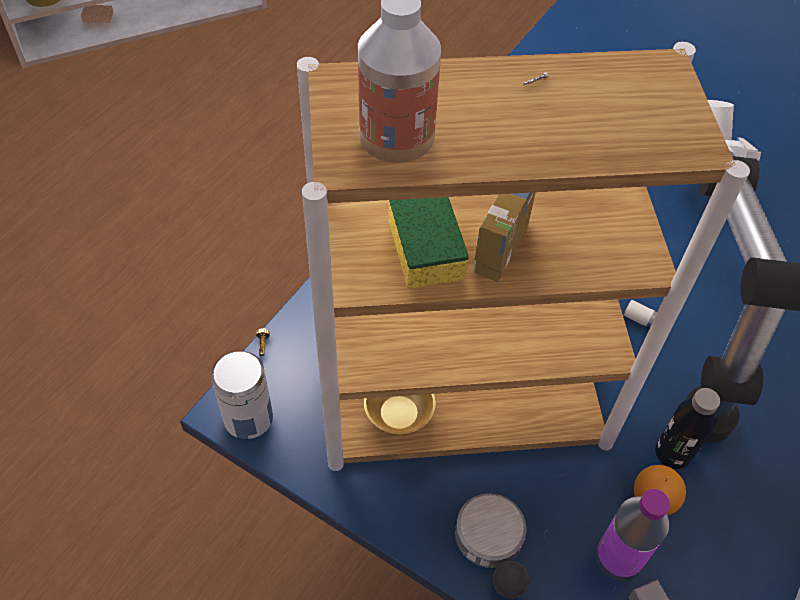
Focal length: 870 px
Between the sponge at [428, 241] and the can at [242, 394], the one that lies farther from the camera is the can.
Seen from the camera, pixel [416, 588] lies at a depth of 1703 mm.
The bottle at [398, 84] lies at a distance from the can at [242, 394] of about 519 mm.
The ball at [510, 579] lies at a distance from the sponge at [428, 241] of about 427 mm.
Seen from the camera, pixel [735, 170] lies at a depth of 745 mm.
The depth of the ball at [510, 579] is 1019 mm.
